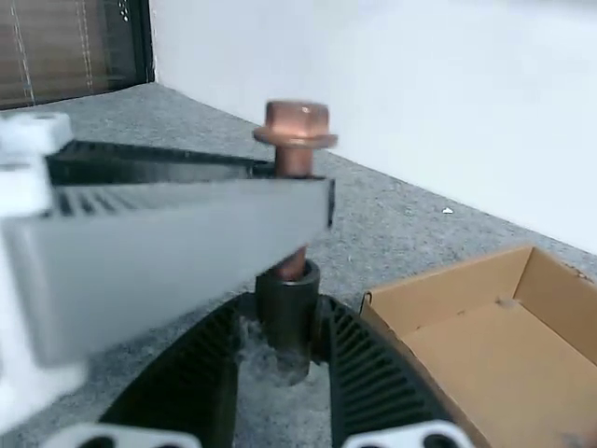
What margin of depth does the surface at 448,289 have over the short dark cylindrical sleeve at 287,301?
Approximately 18.1 cm
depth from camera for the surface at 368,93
Approximately 50.2 cm
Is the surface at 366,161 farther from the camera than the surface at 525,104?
Yes
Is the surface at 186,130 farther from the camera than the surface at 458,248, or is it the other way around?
The surface at 186,130
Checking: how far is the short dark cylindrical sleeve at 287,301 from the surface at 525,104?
Approximately 39.5 cm
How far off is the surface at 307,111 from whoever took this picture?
Approximately 9.9 cm
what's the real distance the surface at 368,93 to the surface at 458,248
Approximately 21.8 cm
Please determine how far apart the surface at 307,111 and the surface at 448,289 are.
Approximately 22.4 cm
